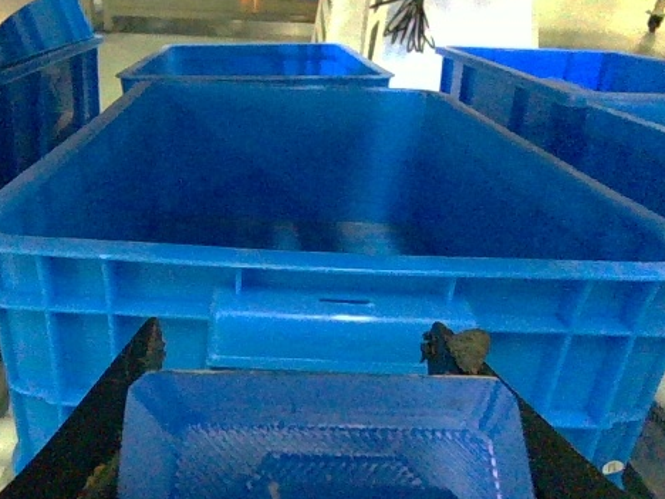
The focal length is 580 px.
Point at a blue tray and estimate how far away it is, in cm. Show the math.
Pixel: (233, 455)
Edge pixels: (121, 458), (526, 458)
Size in the image = 526 - 121 = 405 px
True size: about 4.4 cm
Depth = focal length * true size / size in the image = 580 * 4.4 / 405 = 6.3 cm
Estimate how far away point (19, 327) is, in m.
0.245
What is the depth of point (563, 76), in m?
1.033
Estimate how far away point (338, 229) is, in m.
0.643
